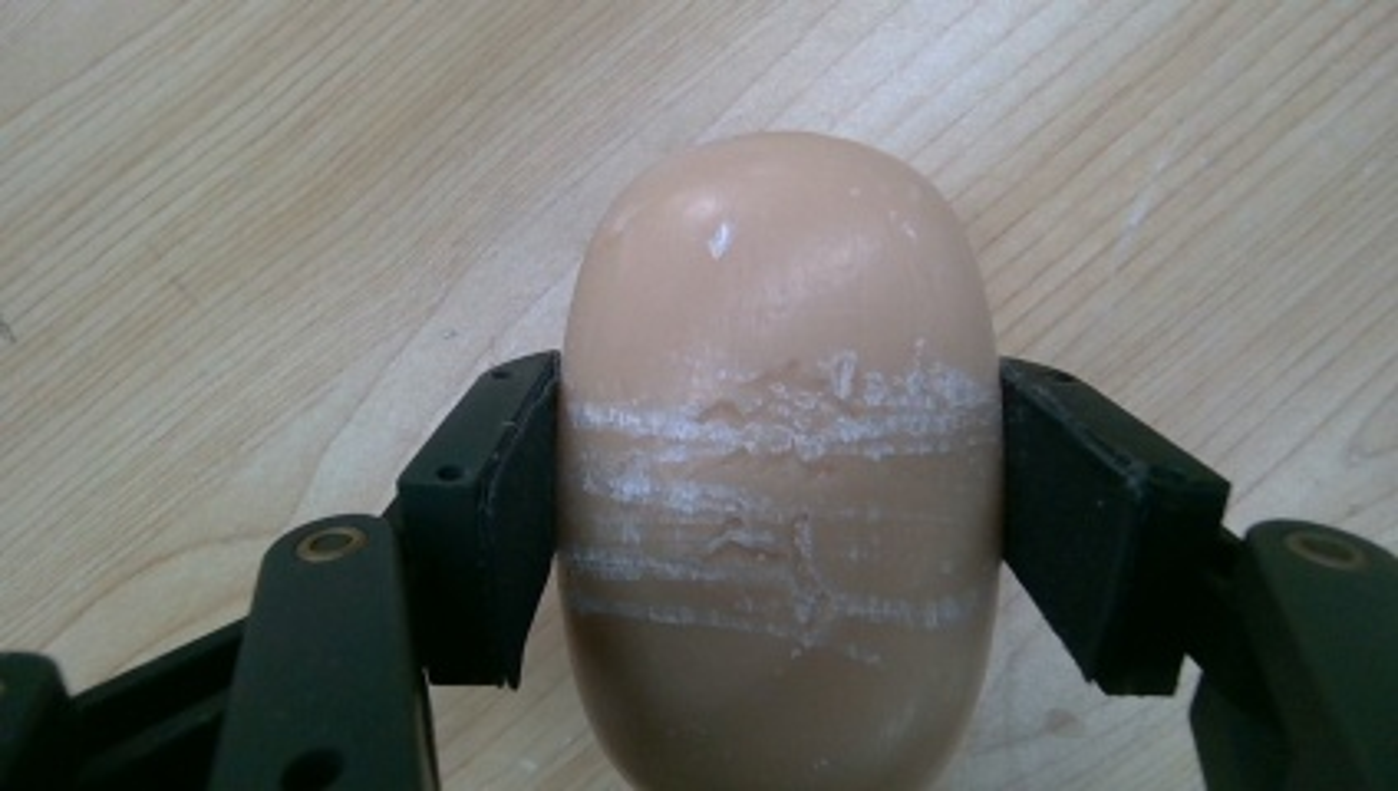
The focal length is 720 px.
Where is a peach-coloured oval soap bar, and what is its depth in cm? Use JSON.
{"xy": [779, 430], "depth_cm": 7.4}
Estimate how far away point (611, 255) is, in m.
0.084
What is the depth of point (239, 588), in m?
0.145
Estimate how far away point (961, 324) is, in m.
0.080
